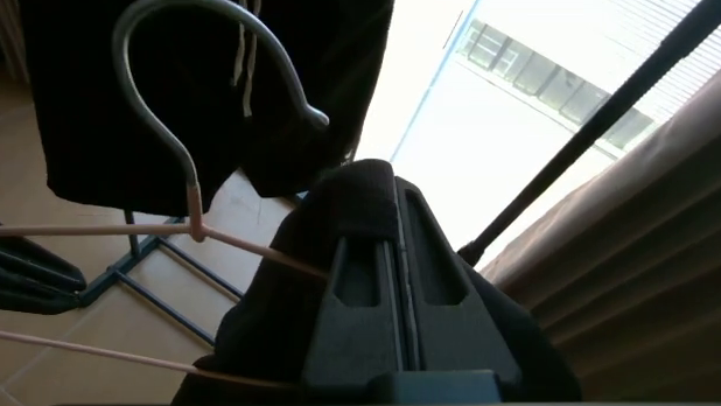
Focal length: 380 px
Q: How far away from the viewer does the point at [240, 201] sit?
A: ~1362 mm
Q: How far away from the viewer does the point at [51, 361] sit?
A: ~932 mm
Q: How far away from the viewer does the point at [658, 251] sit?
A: ~670 mm
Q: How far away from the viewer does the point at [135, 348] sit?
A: ~1006 mm
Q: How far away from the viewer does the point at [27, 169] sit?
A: ~1197 mm
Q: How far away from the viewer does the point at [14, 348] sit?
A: ~923 mm
